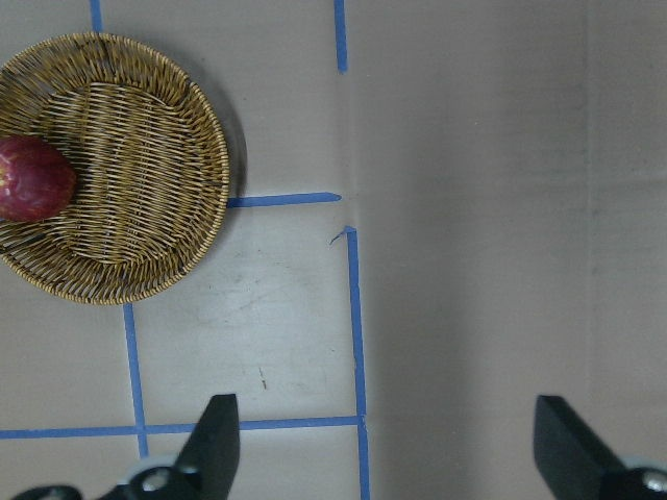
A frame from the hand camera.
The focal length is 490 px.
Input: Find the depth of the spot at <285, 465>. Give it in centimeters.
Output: 52.5 cm
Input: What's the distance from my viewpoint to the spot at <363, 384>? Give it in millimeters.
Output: 512 mm
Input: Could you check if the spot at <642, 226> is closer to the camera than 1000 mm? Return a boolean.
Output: true
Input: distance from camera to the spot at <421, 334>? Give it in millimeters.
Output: 504 mm
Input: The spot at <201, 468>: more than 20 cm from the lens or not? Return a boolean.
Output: false
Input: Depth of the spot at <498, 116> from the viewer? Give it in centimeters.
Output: 47.2 cm
